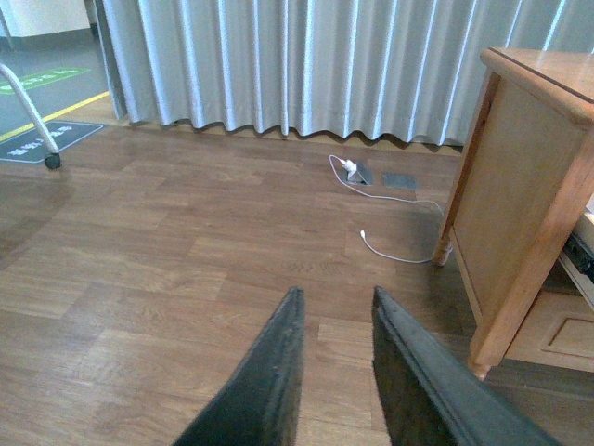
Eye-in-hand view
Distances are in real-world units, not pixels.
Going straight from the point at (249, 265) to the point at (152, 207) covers 43.6 centimetres.
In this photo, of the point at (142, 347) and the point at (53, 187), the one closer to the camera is the point at (142, 347).
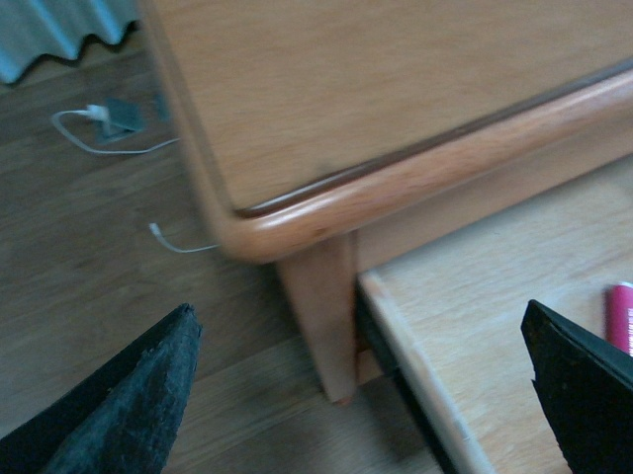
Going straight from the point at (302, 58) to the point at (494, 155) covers 9.8 centimetres.
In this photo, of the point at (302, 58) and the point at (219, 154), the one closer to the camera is the point at (219, 154).
